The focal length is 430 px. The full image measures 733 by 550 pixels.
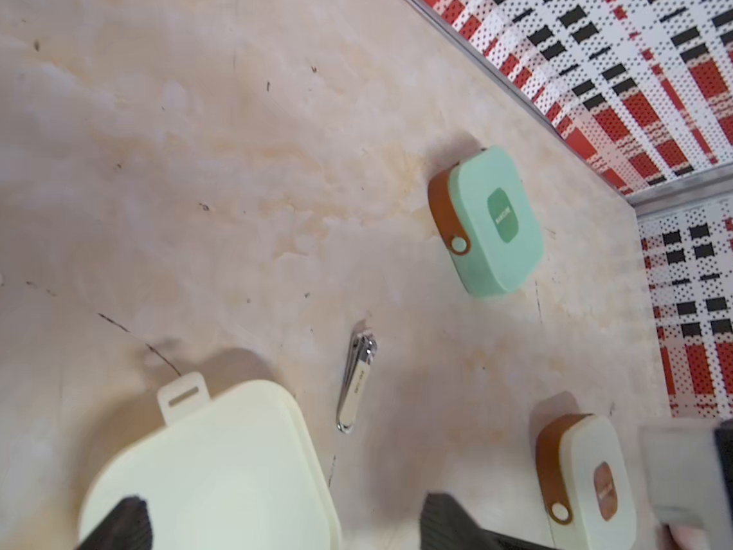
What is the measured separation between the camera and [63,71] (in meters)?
0.174

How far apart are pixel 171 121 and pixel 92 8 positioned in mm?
61

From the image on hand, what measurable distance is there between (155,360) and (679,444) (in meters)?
0.197

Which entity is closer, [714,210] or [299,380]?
[299,380]

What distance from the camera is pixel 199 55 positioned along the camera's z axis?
9.06 inches

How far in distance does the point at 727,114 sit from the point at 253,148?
2.212 ft

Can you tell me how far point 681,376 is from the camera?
74.5cm

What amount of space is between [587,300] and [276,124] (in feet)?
1.422

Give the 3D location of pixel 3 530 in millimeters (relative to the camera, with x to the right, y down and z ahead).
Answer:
(-126, 83, 130)

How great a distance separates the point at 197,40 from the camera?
23.1cm

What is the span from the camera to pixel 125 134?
0.190 m

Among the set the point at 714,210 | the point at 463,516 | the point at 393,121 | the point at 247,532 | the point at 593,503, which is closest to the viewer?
the point at 463,516

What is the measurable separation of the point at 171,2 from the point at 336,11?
142 mm

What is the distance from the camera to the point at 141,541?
8.3cm

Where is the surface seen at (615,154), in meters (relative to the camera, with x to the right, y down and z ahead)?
(0.353, -0.167, 0.720)

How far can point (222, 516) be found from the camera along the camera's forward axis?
0.187 meters

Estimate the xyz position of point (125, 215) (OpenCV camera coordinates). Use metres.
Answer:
(-0.111, -0.026, 0.182)

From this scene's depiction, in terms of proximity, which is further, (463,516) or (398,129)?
(398,129)

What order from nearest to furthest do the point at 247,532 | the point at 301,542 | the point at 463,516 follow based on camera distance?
the point at 463,516, the point at 247,532, the point at 301,542

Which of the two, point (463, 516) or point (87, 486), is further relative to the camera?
point (87, 486)

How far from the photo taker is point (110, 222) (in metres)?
0.176

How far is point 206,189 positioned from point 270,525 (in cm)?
16.0

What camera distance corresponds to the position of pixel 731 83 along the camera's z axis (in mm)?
609
